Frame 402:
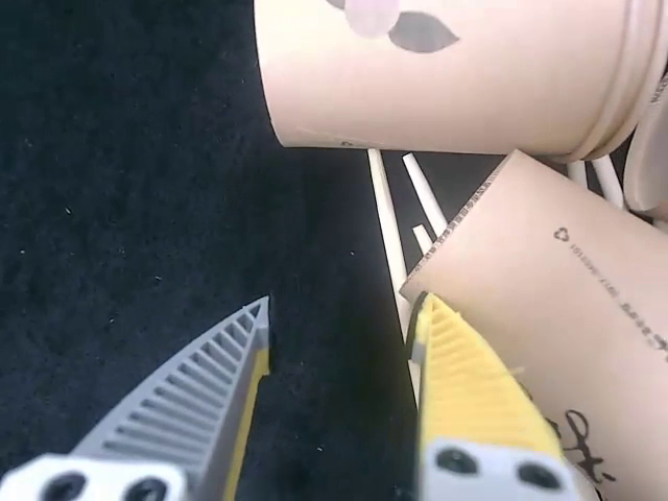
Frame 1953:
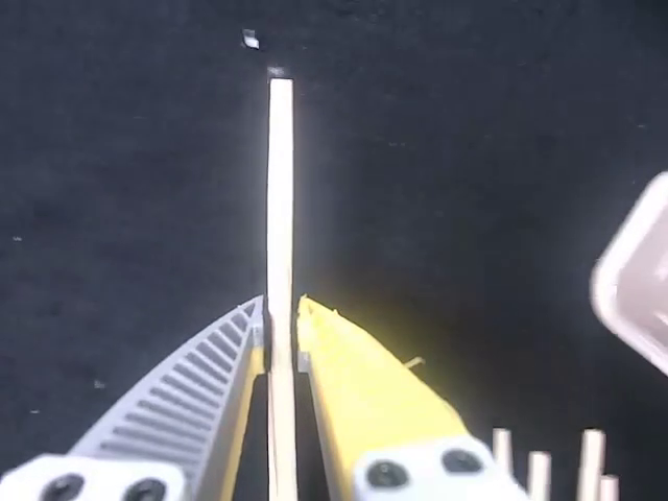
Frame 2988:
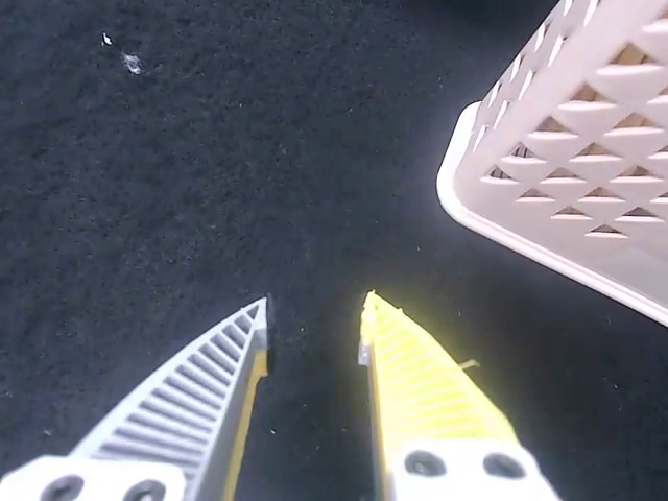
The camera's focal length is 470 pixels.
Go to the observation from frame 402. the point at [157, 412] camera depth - 0.089 m
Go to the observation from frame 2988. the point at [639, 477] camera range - 0.185 m
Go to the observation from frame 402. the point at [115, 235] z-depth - 0.172 m
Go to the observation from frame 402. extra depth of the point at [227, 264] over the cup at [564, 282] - 0.057 m
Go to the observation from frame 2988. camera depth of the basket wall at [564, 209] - 0.186 m
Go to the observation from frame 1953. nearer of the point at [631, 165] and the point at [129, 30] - The point at [129, 30]
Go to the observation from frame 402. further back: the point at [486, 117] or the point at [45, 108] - The point at [45, 108]
